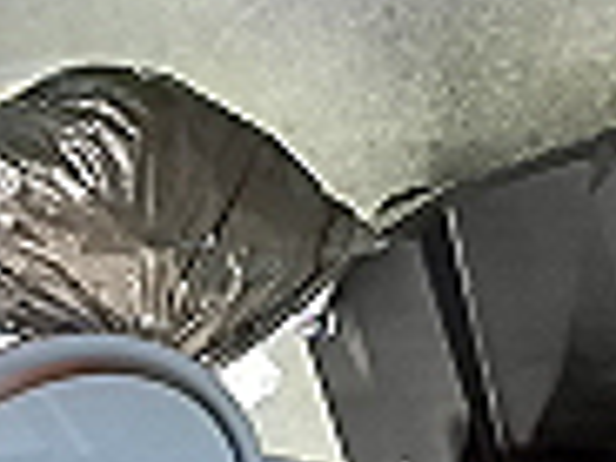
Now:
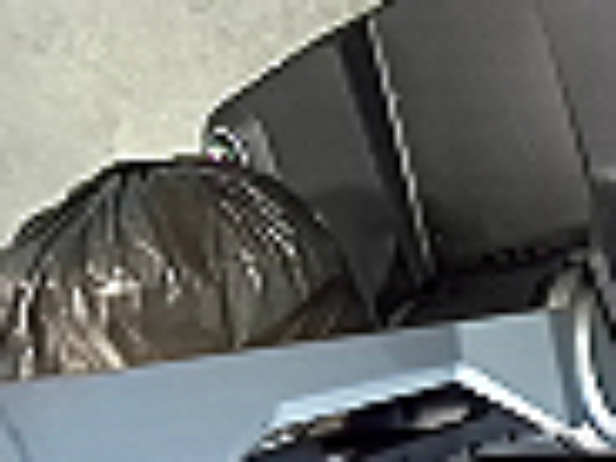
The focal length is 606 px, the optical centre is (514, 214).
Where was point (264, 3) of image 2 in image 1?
[348, 129]
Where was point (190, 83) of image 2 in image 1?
hidden
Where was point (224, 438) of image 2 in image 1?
out of view
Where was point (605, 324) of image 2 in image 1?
out of view
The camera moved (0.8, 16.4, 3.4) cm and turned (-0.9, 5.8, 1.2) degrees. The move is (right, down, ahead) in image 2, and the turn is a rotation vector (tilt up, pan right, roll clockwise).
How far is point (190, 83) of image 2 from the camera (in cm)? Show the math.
Match in image 1: hidden, so can't triangulate
Depth ≈ 99.1 cm
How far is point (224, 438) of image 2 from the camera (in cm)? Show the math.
Match in image 1: out of view, so can't triangulate
Depth ≈ 19.6 cm
